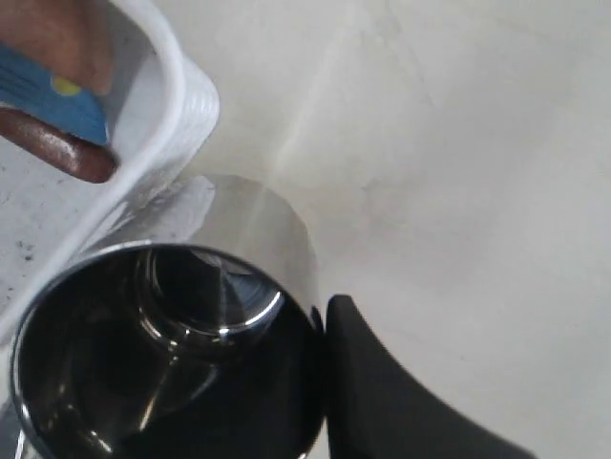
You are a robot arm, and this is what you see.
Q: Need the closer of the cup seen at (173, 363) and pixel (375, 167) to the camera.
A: The cup seen at (173, 363).
